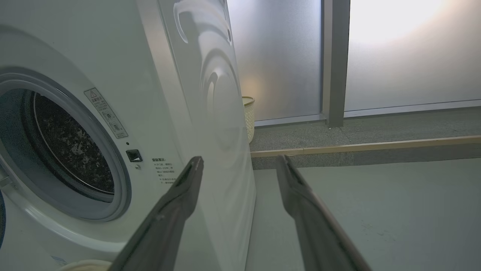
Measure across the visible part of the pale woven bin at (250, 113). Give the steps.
Real size ~ 21.2 cm
Edge pixels: (248, 96), (253, 136)
Apparent size = sqrt((253 - 248)**2 + (136 - 96)**2) = 40 px
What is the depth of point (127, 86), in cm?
23.6
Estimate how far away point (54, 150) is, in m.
0.469
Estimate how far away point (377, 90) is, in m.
1.070
